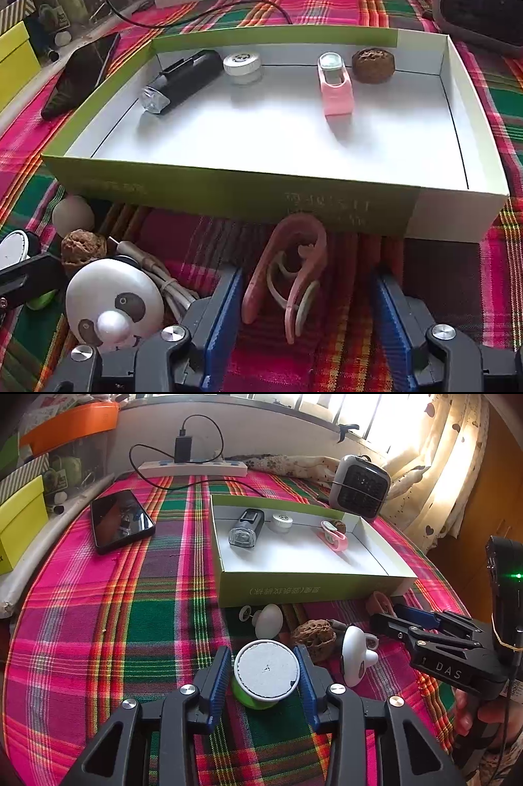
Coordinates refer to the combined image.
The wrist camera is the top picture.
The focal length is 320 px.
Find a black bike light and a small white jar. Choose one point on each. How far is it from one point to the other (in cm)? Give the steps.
Black bike light: pixel (182, 84), depth ≈ 21.3 cm
Small white jar: pixel (243, 64), depth ≈ 20.9 cm
Gap across the image ≈ 4.7 cm
Depth gap = 21.3 - 20.9 = 0.4 cm
Distance = √(gap across the image² + depth gap²) = √(4.7² + 0.4²) = 4.7 cm
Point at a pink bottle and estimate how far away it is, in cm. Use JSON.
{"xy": [335, 87], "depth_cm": 17.8}
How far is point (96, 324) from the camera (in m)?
0.098
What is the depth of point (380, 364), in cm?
10.5
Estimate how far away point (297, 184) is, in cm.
11.9
